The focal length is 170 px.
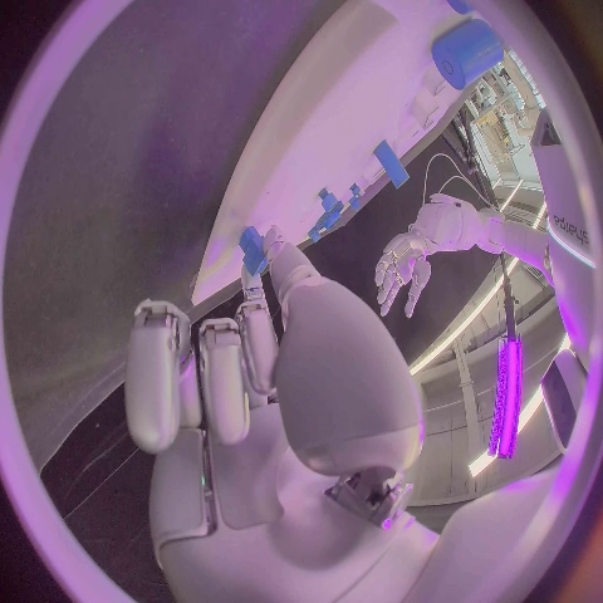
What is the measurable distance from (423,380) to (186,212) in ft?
11.711

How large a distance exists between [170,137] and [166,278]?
0.263ft

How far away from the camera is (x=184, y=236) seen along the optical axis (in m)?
0.079

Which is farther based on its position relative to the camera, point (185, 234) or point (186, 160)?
point (185, 234)

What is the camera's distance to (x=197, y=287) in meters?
0.142

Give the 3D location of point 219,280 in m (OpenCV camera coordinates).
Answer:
(-0.085, -0.018, 0.176)

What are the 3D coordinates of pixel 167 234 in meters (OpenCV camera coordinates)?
(-0.063, -0.026, 0.067)

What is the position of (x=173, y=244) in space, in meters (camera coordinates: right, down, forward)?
(-0.066, -0.025, 0.076)

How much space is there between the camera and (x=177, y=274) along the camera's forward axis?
0.102 meters

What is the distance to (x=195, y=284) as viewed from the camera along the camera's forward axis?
0.136 metres

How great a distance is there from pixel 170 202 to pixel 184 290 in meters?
0.089

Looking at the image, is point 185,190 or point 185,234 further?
point 185,234

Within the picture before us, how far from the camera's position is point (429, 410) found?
200.0 cm

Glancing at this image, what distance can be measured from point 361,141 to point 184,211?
0.115m

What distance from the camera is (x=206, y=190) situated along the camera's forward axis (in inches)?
2.61

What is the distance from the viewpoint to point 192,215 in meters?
0.072

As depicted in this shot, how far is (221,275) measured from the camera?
169 millimetres

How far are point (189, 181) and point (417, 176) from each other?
910 mm

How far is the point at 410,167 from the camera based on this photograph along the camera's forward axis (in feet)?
1.897

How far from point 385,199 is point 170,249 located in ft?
2.939
